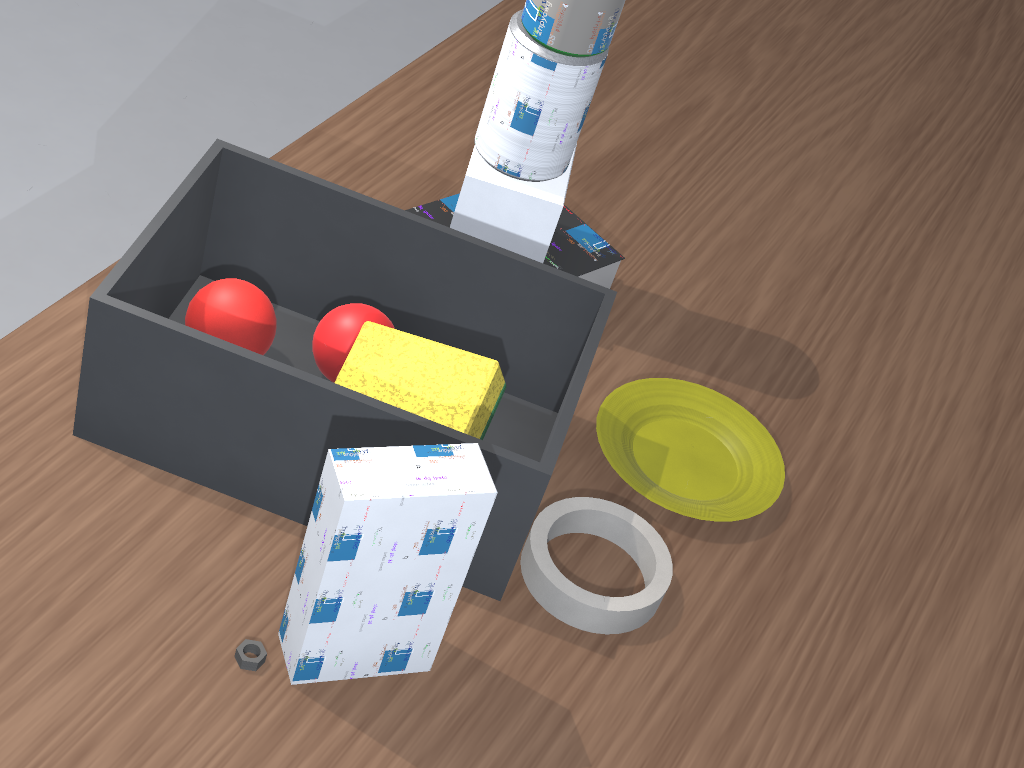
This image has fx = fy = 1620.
<question>distance from camera to the can seen at (535, 107)? [m]</question>
<answer>Around 1.159 m.</answer>
<question>Of the spot at (231, 164) and the nut seen at (253, 649), which sits deeper in the scene?</question>
<answer>The spot at (231, 164).</answer>
<question>Camera-to-spot at (976, 241) range? [m]</question>
<answer>Around 1.542 m.</answer>
